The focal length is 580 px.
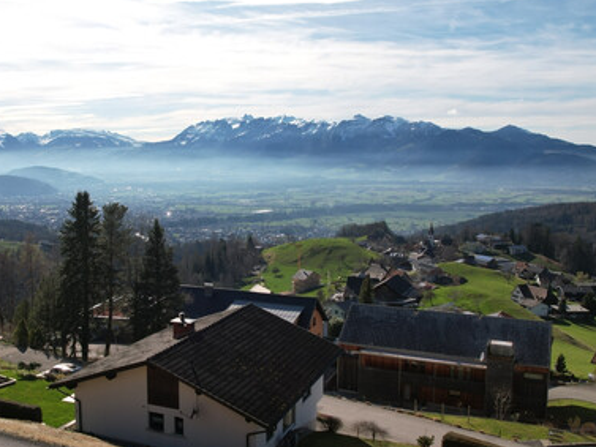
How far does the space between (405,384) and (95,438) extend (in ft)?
91.3

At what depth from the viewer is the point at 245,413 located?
64.5 ft

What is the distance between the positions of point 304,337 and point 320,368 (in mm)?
2372

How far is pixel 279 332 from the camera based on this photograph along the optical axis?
90.5ft

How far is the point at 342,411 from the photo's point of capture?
31706mm

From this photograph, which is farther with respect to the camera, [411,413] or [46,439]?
[411,413]

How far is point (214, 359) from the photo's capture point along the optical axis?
22.4m

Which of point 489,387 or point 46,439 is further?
point 489,387

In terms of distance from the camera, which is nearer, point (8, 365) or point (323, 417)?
point (323, 417)

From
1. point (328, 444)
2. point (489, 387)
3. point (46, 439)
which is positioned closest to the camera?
point (46, 439)

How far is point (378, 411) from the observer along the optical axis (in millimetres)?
32563

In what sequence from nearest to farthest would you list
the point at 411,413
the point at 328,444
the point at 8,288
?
the point at 328,444 < the point at 411,413 < the point at 8,288

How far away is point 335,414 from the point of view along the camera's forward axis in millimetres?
30819

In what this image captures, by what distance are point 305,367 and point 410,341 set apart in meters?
22.4

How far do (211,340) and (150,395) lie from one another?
12.0 feet

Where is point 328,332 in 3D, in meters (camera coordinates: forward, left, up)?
(58.61, -2.85, -10.99)

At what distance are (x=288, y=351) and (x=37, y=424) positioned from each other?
11085 mm

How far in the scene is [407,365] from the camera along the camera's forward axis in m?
43.6

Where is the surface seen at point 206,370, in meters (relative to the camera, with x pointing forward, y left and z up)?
(21.35, 3.45, -5.54)

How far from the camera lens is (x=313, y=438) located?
23.9m

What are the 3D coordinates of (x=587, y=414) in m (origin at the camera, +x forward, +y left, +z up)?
(43.88, -20.22, -13.64)

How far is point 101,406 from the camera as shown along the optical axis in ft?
71.2

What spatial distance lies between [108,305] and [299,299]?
16.0 meters
